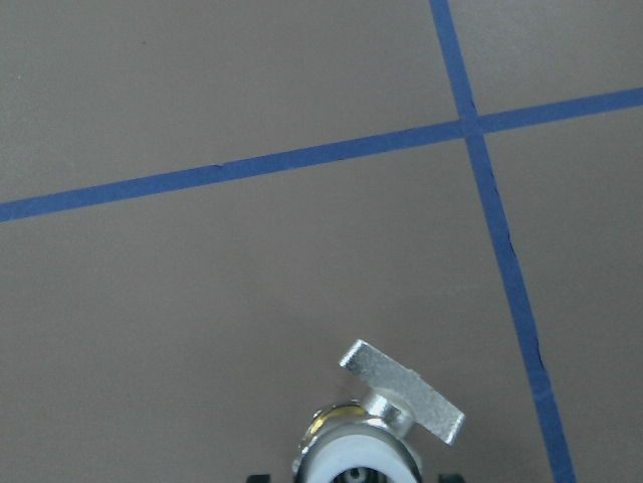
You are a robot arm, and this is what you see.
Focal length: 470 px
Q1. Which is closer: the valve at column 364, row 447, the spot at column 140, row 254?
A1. valve at column 364, row 447

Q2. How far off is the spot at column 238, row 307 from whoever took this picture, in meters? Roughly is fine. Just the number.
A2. 0.23

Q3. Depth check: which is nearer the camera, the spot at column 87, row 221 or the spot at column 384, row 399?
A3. spot at column 384, row 399

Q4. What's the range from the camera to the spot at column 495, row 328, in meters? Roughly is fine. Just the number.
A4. 0.23

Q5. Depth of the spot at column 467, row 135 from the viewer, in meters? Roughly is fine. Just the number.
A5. 0.25

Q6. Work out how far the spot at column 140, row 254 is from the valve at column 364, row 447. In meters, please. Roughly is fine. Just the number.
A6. 0.15

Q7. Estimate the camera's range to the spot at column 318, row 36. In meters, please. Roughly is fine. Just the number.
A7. 0.26

